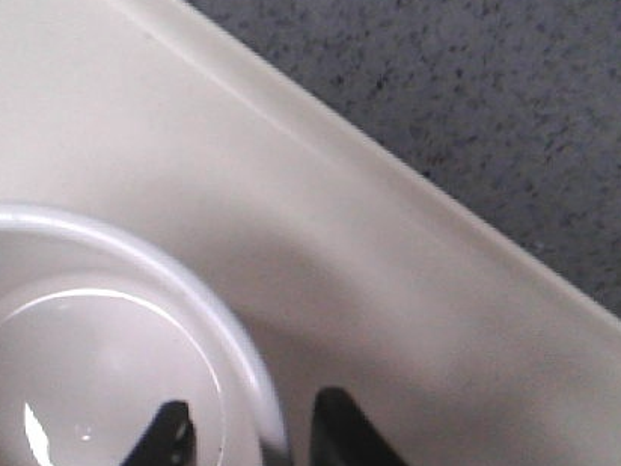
the spot at pixel (x=330, y=275) z-depth - 21.0 cm
Euclidean the spot at pixel (x=119, y=460)–the spot at pixel (x=439, y=180) - 11.8 cm
the spot at pixel (x=119, y=460) depth from viewpoint - 17.6 cm
the spot at pixel (x=370, y=361) depth from viewpoint - 20.9 cm
the spot at pixel (x=199, y=383) range from camera - 17.4 cm
the spot at pixel (x=481, y=343) observed depth - 21.3 cm
the spot at pixel (x=330, y=275) / the spot at pixel (x=481, y=343) distance - 4.6 cm
est. distance the spot at pixel (x=199, y=383) to the spot at pixel (x=370, y=361) - 5.5 cm
